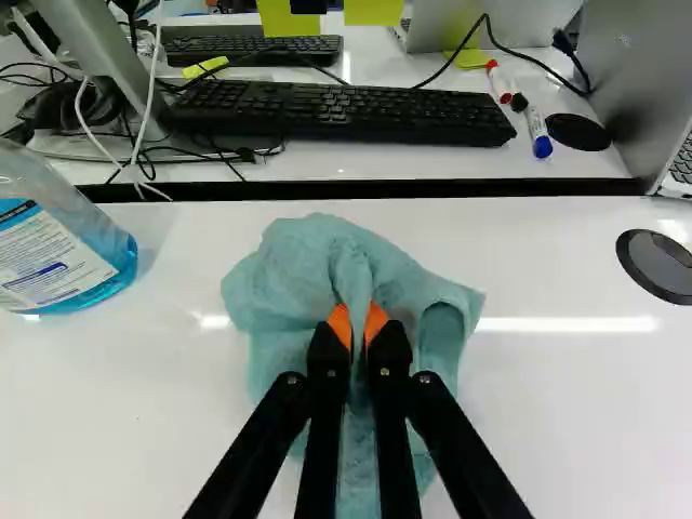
If I'm looking through this camera, how far away is the surface at (599, 484) (metres)?
0.159
Range to the surface at (515, 111) (metres)?
0.382
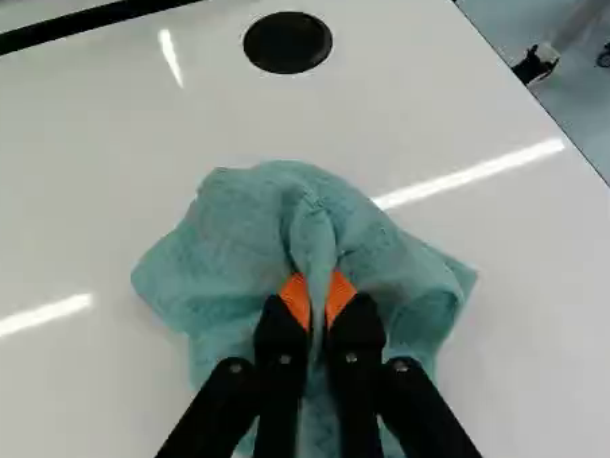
If I'm looking through this camera, how far away is the surface at (259, 107) (metres)?
0.293
Range to the green towel at (244, 232) (metres)?
0.179
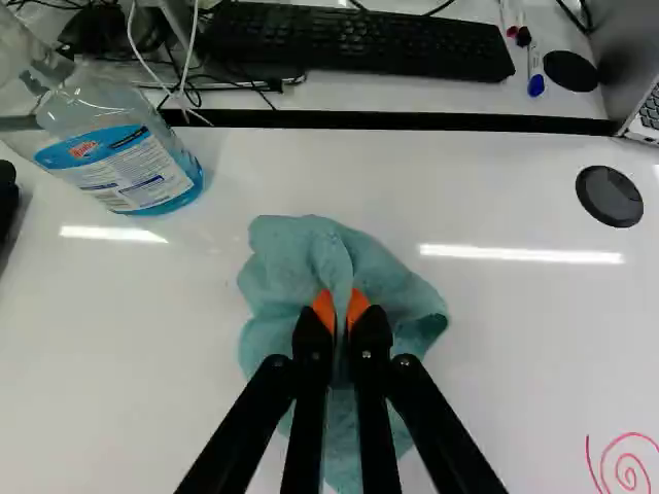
If I'm looking through this camera, how far away is the keyboard at (360, 39) (metres)?
0.342
Range to the towel at (289, 268) (metres)?
0.179
